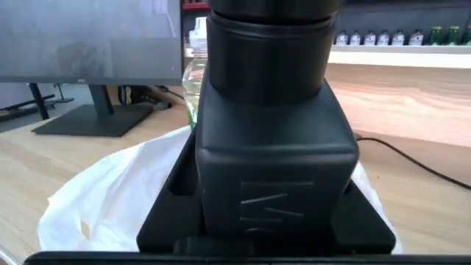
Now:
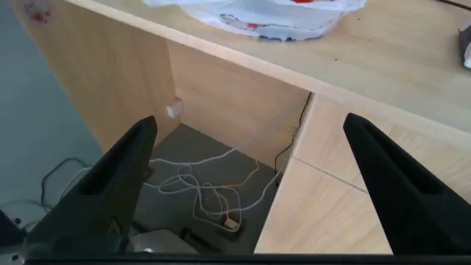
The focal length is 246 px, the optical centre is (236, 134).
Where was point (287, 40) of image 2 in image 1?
out of view
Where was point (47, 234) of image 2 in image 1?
on the gripper
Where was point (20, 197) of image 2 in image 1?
out of view
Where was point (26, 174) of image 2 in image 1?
out of view
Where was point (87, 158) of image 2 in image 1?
out of view
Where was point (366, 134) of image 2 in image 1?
on the gripper
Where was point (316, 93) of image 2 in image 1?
out of view
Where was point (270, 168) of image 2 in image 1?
out of view
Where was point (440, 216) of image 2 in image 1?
on the gripper
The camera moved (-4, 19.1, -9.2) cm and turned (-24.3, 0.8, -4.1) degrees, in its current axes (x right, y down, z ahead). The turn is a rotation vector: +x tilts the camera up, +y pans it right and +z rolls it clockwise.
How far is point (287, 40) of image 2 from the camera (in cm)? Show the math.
Match in image 1: out of view, so can't triangulate
Depth by eye ~ 32.3 cm
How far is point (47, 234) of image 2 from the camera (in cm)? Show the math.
Match in image 1: it moves with the camera, so can't triangulate
Depth by eye ~ 6.1 cm
